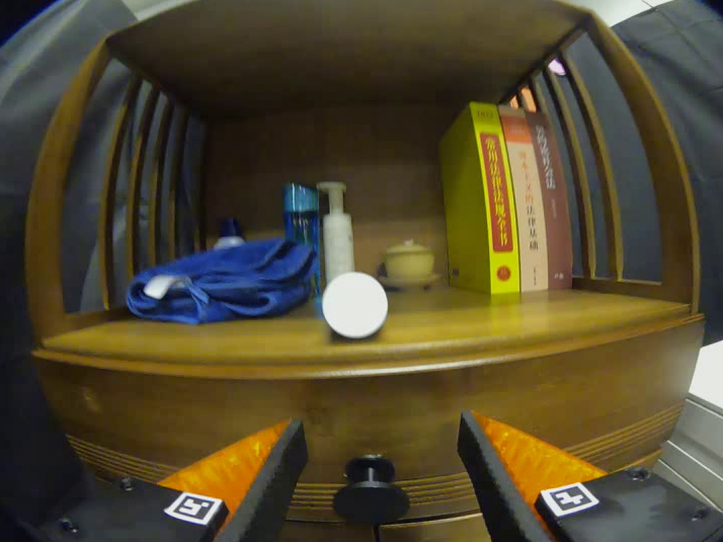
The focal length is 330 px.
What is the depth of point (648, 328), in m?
0.19
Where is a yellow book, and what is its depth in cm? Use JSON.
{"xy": [480, 204], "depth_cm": 39.4}
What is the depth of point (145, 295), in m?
0.28
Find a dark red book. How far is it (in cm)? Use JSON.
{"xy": [553, 204], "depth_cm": 38.1}
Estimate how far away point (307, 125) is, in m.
0.53
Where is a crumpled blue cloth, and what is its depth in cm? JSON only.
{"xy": [224, 285], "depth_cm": 27.9}
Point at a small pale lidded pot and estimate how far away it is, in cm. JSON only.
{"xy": [410, 260], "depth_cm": 46.4}
